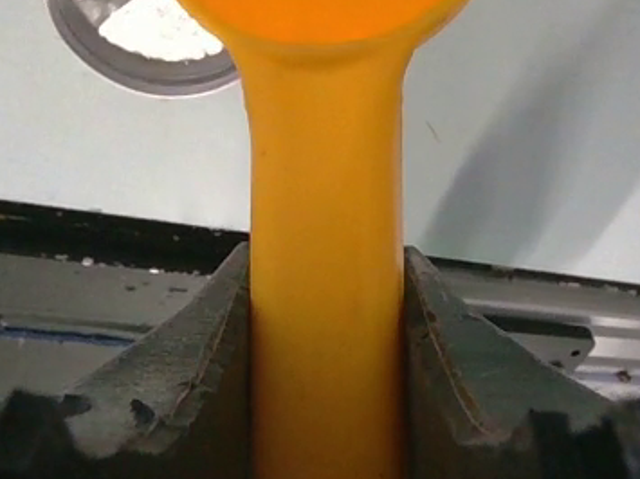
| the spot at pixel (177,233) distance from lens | 38.2 centimeters |
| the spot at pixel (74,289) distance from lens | 39.1 centimeters |
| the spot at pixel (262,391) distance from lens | 10.7 centimeters |
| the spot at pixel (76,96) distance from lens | 31.2 centimeters |
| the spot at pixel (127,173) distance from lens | 34.4 centimeters |
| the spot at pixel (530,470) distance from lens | 4.5 centimeters |
